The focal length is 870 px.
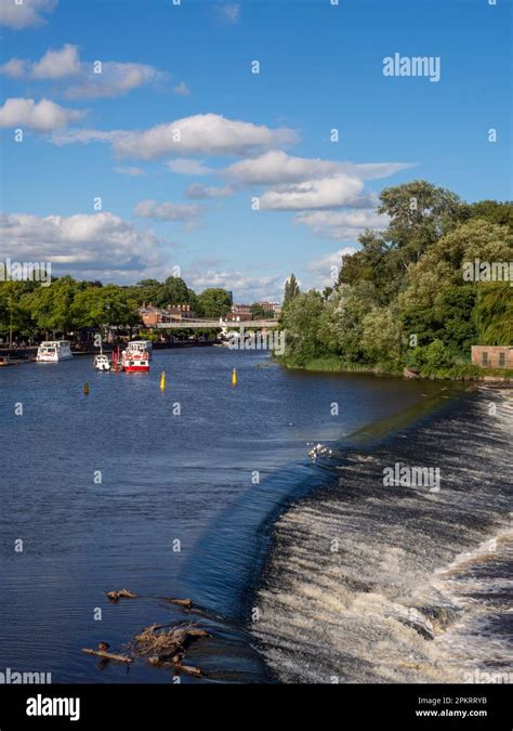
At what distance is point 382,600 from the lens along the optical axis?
1723cm

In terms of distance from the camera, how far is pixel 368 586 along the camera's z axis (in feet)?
59.2

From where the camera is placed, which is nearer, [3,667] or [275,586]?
[3,667]

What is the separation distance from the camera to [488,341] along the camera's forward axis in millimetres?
75750

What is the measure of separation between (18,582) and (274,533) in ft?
21.7

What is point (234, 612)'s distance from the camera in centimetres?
1608

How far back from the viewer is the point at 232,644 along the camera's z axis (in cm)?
1434

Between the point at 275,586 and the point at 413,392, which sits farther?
the point at 413,392

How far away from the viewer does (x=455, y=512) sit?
24719 millimetres

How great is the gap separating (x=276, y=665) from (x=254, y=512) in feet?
34.4

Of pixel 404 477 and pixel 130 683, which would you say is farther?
pixel 404 477

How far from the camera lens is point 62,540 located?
21.5m

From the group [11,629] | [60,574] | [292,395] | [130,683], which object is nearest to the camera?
[130,683]

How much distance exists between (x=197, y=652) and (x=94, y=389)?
5800cm

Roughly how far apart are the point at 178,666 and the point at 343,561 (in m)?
6.91

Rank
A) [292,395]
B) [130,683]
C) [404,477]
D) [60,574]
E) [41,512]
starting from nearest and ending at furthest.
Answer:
[130,683] → [60,574] → [41,512] → [404,477] → [292,395]

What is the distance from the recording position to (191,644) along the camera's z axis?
562 inches

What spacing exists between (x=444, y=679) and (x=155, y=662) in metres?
4.58

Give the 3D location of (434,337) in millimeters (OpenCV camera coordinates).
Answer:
(16221, -2564, 79312)

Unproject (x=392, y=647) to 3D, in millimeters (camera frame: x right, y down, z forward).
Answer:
(2329, 4826, 14930)

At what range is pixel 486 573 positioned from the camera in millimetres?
19453

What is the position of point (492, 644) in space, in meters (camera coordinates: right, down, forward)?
(4.17, 4.93, 15.37)

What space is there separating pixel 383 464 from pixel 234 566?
47.4ft
